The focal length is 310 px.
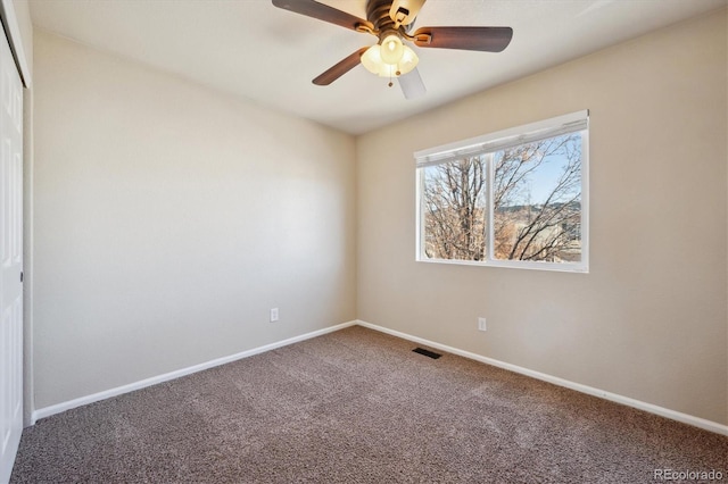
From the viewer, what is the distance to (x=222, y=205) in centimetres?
276

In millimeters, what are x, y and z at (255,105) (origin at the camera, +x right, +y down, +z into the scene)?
(-1034, -1304, 2971)

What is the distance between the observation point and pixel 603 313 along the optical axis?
7.17ft

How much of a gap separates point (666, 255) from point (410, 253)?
2.02 m

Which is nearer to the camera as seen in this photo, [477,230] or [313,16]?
[313,16]

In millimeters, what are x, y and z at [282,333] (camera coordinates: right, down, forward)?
(-838, 944, 3219)

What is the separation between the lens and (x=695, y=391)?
1.87 m

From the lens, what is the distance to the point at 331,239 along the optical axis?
3.70 m

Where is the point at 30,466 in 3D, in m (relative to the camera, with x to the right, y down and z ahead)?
(-1.65, 1.11, 1.54)

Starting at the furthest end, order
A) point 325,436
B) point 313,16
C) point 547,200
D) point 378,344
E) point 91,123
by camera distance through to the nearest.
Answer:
1. point 378,344
2. point 547,200
3. point 91,123
4. point 325,436
5. point 313,16

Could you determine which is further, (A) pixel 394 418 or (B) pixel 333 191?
(B) pixel 333 191

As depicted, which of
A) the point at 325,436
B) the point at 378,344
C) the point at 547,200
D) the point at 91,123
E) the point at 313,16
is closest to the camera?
the point at 313,16

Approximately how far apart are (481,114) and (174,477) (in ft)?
10.7

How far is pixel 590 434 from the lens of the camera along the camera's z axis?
1795 mm

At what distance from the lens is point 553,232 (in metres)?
2.49

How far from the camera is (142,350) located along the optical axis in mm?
2348

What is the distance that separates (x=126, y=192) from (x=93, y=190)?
0.60 ft

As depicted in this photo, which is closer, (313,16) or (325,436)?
(313,16)

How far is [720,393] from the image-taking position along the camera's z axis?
179 cm

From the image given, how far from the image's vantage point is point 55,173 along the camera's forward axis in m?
2.00

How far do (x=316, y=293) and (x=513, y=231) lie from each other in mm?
2124

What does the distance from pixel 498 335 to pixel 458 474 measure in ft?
4.72

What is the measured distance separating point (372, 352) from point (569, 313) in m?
1.70
